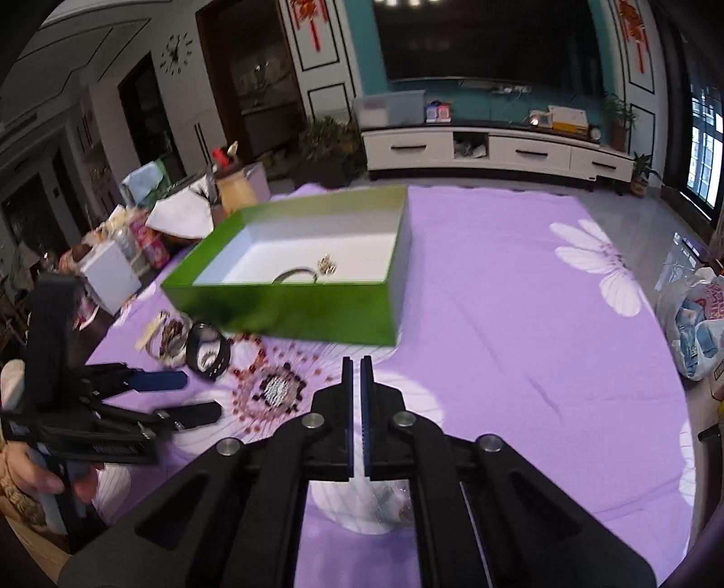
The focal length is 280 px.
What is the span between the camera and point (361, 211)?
15.02 inches

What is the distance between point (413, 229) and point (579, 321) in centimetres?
26.4

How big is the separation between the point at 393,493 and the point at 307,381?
12.3cm

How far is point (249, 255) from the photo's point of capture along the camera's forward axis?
432 millimetres

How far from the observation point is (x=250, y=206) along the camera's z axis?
0.413 metres

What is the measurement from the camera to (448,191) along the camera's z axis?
498mm

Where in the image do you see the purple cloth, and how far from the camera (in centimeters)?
[521,317], 24.1 centimeters

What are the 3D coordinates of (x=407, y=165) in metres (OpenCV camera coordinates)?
(0.334, -0.876, 1.727)

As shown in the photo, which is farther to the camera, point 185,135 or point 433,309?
point 185,135

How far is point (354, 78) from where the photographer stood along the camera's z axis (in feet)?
5.294

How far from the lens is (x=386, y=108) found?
1.519 m

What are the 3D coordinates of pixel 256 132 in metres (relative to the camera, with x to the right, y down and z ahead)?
(-1.189, -1.909, 2.723)

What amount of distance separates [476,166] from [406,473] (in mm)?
1931

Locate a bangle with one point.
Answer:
[293,272]

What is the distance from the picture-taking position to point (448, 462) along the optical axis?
6.1 centimetres

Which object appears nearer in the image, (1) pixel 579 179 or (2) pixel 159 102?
(1) pixel 579 179

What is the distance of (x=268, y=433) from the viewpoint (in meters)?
0.200

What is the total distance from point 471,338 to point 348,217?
246 mm
